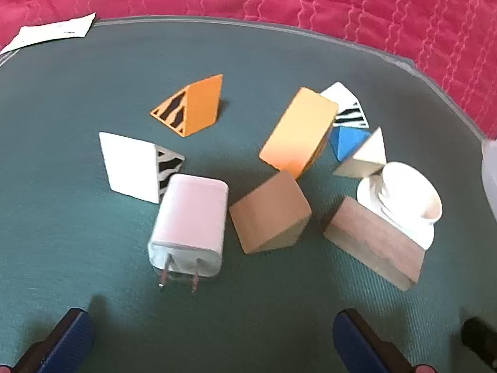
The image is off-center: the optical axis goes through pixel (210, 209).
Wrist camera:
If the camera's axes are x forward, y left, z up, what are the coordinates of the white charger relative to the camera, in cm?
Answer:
(11.4, 1.1, -0.8)
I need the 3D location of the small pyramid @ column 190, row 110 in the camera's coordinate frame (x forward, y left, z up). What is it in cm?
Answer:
(17.6, 1.5, 7.3)
